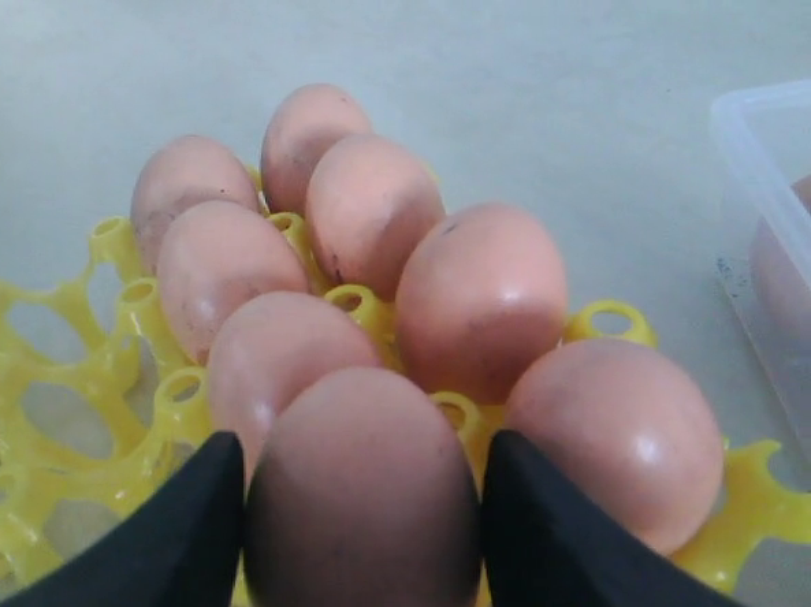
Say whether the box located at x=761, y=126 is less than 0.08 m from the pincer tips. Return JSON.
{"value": false}

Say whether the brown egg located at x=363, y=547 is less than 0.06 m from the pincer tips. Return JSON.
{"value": true}

